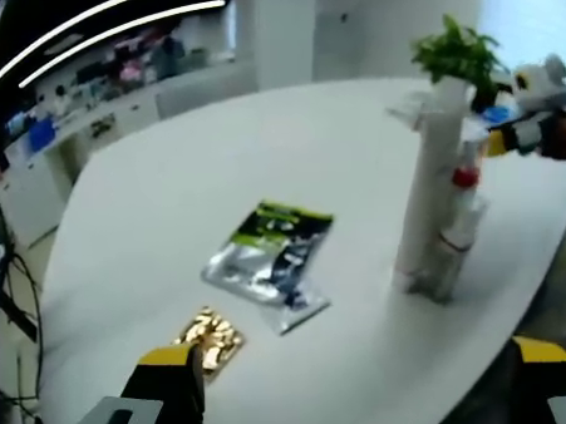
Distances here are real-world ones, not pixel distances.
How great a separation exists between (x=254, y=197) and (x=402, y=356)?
1.032 feet

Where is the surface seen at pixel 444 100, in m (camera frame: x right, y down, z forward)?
(0.584, -0.442, 0.813)

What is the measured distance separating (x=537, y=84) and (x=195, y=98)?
1.274 meters

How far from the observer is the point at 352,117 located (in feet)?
2.315

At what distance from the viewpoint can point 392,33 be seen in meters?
2.121

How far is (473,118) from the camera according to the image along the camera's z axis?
2.408ft

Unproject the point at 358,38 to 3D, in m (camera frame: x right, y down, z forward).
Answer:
(0.722, -2.002, 2.488)

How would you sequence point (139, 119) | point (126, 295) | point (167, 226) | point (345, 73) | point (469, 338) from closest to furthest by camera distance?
point (469, 338), point (126, 295), point (167, 226), point (139, 119), point (345, 73)

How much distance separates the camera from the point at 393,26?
2.077 m

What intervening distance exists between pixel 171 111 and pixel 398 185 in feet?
3.692

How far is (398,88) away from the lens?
1.065 metres

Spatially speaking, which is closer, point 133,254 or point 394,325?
point 394,325

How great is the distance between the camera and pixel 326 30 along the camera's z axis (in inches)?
110.32

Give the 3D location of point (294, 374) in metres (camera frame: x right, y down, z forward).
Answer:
(0.003, 0.140, 0.202)

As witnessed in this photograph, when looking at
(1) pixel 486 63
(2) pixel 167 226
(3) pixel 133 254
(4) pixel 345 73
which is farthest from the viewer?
(4) pixel 345 73

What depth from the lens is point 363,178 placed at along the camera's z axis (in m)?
0.435

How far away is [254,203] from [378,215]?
18.7 cm

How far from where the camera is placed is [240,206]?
16.21 inches

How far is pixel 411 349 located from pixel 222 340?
0.180 m

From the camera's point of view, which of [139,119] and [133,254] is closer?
[133,254]

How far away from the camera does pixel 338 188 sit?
0.418m

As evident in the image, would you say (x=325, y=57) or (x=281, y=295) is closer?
(x=281, y=295)

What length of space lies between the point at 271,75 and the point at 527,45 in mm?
2415
